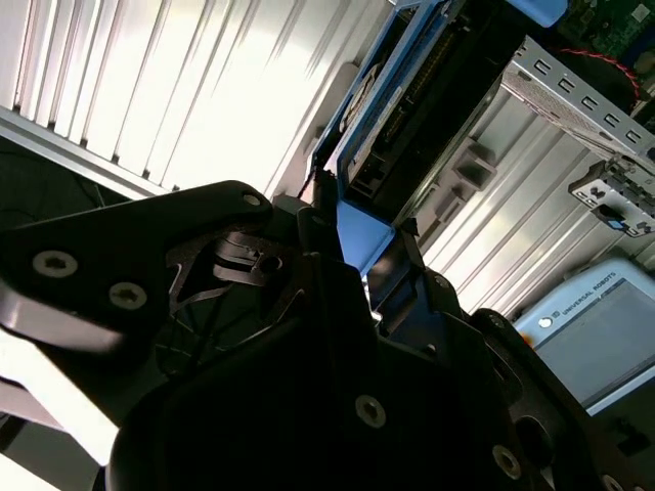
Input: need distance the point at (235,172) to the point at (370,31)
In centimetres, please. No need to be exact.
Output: 22 centimetres
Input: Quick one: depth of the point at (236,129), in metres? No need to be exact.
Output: 0.47 metres
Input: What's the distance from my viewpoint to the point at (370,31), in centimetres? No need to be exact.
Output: 41 centimetres
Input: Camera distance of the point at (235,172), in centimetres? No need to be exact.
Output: 49 centimetres
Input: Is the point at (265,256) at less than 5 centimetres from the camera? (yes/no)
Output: no
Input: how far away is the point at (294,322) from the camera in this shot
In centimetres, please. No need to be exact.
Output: 9 centimetres
